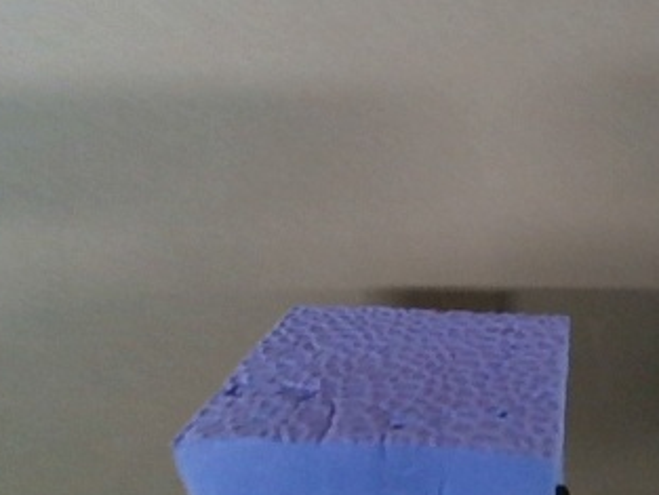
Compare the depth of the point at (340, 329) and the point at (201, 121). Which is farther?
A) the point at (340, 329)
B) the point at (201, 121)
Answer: B)
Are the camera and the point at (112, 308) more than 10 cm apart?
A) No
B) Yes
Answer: B)
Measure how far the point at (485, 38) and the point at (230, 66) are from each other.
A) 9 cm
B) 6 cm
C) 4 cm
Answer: B)
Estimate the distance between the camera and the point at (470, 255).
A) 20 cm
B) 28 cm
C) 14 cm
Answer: A)
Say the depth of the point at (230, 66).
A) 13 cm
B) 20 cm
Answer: B)
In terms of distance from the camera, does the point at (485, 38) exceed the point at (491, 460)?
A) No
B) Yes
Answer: B)
